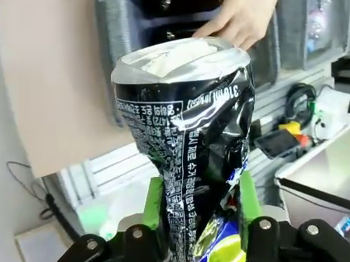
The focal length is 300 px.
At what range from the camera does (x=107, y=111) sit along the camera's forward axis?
0.407m

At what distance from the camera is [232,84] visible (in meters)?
0.105

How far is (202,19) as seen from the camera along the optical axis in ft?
1.462

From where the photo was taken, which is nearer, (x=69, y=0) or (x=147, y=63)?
(x=147, y=63)

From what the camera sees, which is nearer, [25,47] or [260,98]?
[25,47]

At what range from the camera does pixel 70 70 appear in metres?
0.361

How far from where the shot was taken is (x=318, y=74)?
1.014 m

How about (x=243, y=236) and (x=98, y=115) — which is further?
(x=98, y=115)

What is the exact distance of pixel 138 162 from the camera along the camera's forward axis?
2.050ft

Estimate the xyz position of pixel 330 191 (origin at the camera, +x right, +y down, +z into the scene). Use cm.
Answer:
(63.0, 25.4, 109.8)

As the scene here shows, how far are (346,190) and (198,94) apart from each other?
1.354 meters

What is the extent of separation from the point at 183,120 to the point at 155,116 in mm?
10

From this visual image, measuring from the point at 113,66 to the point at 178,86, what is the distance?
277 millimetres

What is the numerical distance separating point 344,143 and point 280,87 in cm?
52.5

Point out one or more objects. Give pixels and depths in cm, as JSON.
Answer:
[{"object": "black can", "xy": [186, 151], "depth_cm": 10.8}]

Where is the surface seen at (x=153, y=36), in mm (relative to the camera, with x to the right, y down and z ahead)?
(-32, -135, 414)

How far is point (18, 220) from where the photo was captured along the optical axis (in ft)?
4.086

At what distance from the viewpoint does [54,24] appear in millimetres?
333
